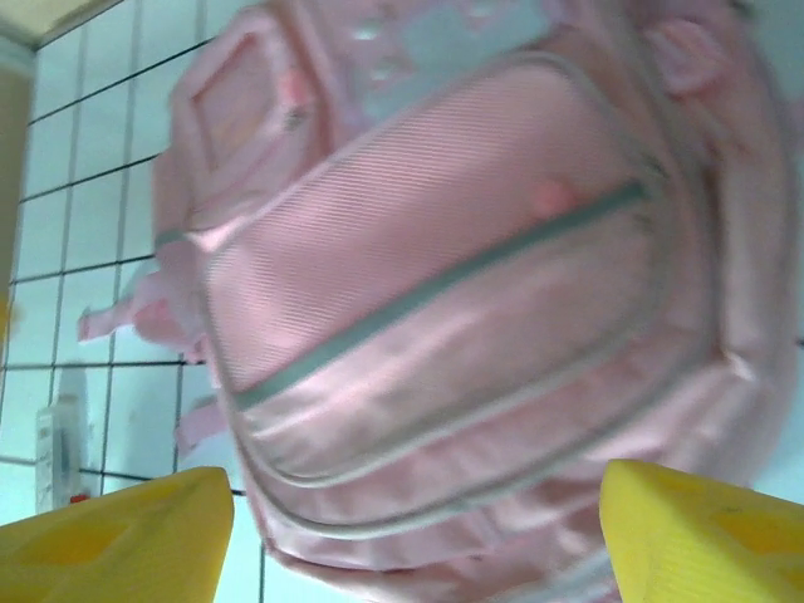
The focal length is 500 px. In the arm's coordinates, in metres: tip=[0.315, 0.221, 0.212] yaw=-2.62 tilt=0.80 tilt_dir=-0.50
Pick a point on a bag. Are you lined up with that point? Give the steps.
Bag: pixel (440, 278)
Where the gripper would land if it went straight down: (550, 445)
Error right in the image ≈ -0.037 m
Error up in the image ≈ 0.068 m
Image right, in the arm's axes = (cos(yaw), sin(yaw)) = (cos(-2.62), sin(-2.62)) = (-0.867, -0.498)
Image up, in the arm's axes = (-sin(yaw), cos(yaw)) = (0.498, -0.867)
Move = error right · image right + error up · image up = -0.037 · (-0.867, -0.498) + 0.068 · (0.498, -0.867) = (0.066, -0.041) m
Target = tip + move = (0.315, 0.221) + (0.066, -0.041) = (0.381, 0.180) m
Length of the move = √(0.066² + (-0.041)²) = 0.078 m
Lined up (within 0.02 m)? 0.078 ≥ 0.02, so no
